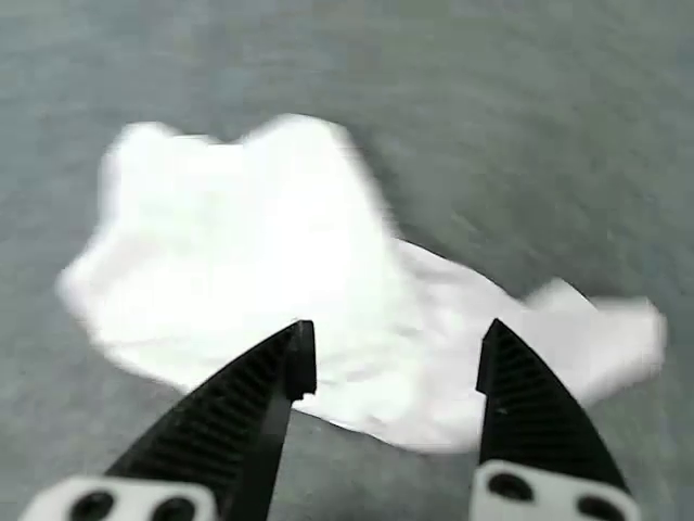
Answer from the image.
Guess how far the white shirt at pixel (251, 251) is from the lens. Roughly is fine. 0.30 meters.
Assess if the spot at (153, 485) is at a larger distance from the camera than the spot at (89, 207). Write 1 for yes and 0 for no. 0
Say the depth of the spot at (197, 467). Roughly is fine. 0.08 meters.
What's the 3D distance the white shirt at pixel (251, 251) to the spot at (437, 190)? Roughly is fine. 0.12 meters.
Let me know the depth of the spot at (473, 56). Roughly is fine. 0.31 meters.
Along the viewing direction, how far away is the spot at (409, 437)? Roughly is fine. 0.29 meters.
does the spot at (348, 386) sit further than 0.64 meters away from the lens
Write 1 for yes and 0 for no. 0
